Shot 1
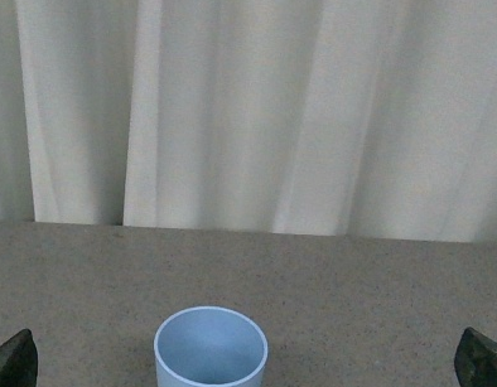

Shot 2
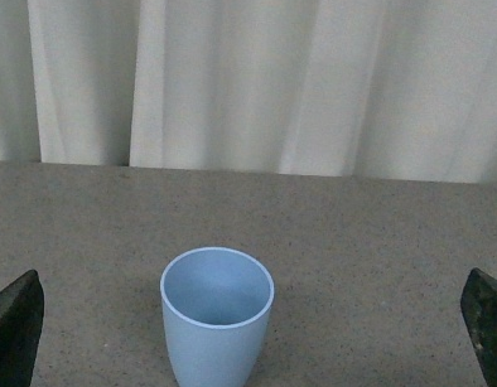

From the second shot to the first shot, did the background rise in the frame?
no
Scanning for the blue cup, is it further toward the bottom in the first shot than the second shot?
yes
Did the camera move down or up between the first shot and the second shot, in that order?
down
